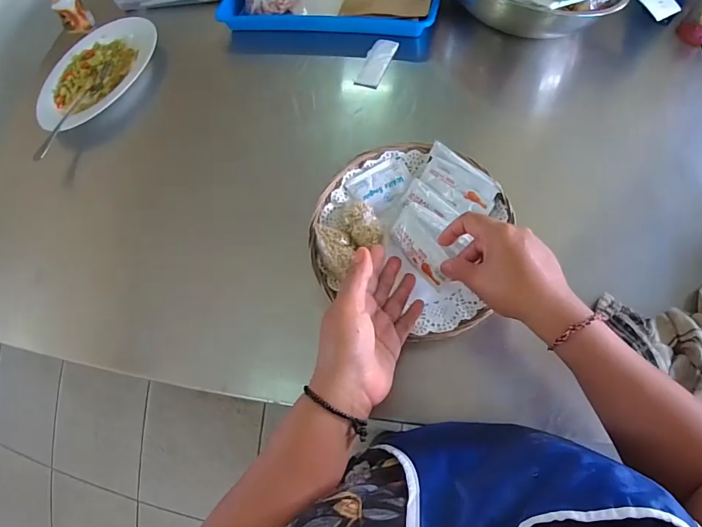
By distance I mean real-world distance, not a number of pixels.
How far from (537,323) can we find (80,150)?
0.695m

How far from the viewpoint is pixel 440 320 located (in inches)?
17.50

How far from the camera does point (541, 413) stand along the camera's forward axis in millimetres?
432

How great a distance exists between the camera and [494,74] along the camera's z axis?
695mm

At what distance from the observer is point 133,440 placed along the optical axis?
1.327 metres

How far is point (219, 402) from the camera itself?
138.3 centimetres

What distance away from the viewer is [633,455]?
0.297 metres

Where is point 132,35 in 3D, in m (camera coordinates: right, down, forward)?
(-0.373, -0.375, 0.628)

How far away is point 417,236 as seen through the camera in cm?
44.5

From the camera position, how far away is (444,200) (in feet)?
1.573

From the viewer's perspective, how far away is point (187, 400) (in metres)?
1.372

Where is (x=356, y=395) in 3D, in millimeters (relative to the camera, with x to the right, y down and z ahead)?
(2, 98, 338)

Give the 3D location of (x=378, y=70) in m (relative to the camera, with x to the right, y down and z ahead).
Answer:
(0.025, -0.261, 0.586)
